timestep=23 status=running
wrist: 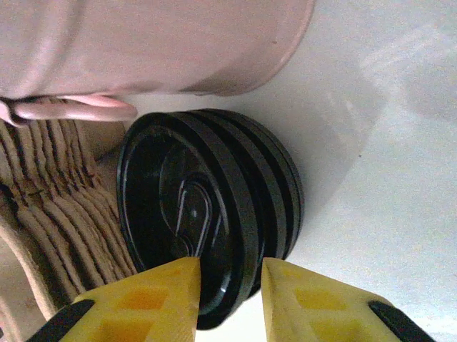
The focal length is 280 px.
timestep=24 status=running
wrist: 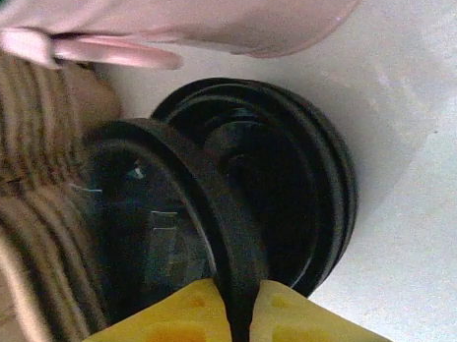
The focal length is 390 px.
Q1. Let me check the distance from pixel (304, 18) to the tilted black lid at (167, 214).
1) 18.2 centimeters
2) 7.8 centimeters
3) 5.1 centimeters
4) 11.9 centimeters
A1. 2

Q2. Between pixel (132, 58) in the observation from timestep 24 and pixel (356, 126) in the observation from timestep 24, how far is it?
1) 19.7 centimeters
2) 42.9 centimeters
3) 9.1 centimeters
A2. 3

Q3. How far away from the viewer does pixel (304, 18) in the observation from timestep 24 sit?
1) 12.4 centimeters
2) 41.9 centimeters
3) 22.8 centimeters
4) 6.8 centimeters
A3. 1

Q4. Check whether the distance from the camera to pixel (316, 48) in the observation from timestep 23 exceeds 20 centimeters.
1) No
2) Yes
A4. 1

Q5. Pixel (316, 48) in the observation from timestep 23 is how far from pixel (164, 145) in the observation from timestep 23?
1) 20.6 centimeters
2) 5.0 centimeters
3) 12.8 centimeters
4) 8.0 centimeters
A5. 4

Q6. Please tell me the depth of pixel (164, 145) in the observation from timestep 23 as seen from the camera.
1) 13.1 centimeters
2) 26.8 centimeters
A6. 1

